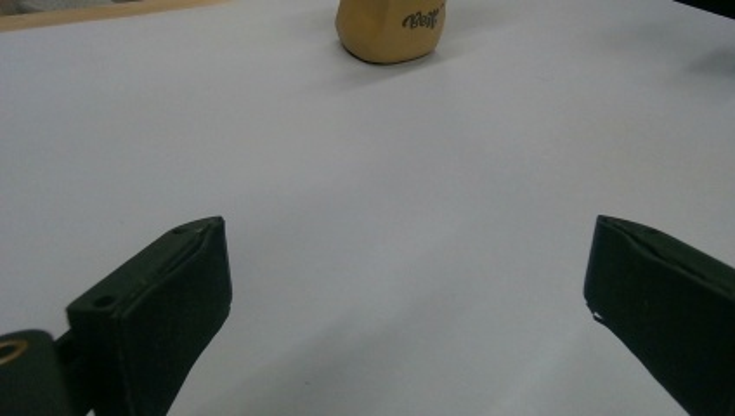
Q: Does the spot at (196,26) sit beyond the 68cm mark from the camera? Reply YES or NO.
A: NO
Q: Who is nearer to the camera, the spot at (505,214) or the spot at (71,26)? Answer in a sentence.
A: It's the spot at (505,214).
Q: Is it more than 11cm from the camera to the spot at (73,222)? Reply YES or NO.
A: YES
Q: Which is closer to where the photo was taken from, the spot at (382,260) or the spot at (101,300)? Answer in a sentence.
A: I'd say the spot at (101,300).
Q: What depth would a depth sensor at the camera report for the spot at (559,288)? Tell me briefly.
A: Approximately 16.0cm.
Q: The spot at (505,214) is how far from the spot at (101,300)? Tell me briefly.
A: About 17.1cm.
